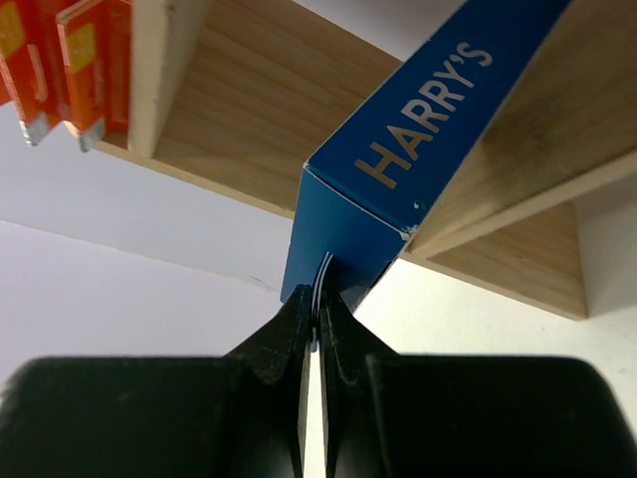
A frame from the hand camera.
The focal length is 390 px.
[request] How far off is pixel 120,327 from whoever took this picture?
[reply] 82.8 centimeters.
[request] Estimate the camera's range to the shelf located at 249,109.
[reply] 28.4 centimeters.
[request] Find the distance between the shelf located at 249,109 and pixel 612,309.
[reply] 36.8 centimeters.
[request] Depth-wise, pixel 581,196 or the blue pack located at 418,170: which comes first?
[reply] The blue pack located at 418,170.
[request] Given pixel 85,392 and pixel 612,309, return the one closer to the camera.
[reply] Pixel 85,392.
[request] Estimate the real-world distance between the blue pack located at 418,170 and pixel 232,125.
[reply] 19.2 centimeters.
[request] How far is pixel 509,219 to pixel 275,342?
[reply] 20.0 centimeters.
